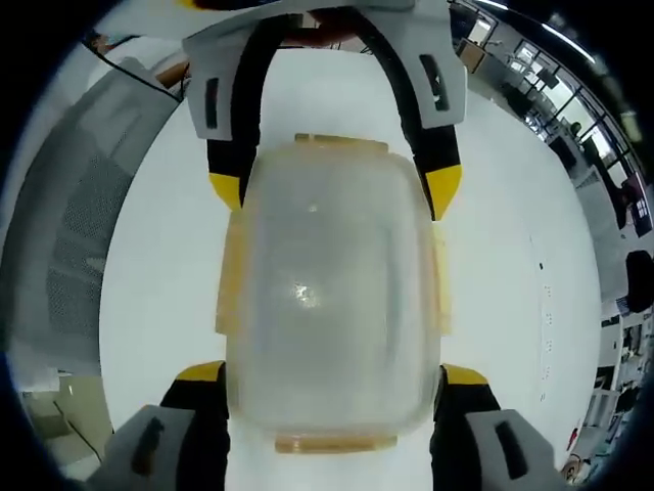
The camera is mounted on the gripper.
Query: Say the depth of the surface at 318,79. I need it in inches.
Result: 10.2 in.
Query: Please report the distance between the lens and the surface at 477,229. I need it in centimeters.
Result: 20.4 cm.
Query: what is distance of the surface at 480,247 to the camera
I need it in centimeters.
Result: 19.8 cm.
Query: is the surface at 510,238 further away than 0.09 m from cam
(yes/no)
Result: Yes.
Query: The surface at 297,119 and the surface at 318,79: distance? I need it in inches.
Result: 5.1 in.
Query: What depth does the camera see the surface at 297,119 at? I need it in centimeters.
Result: 22.2 cm.
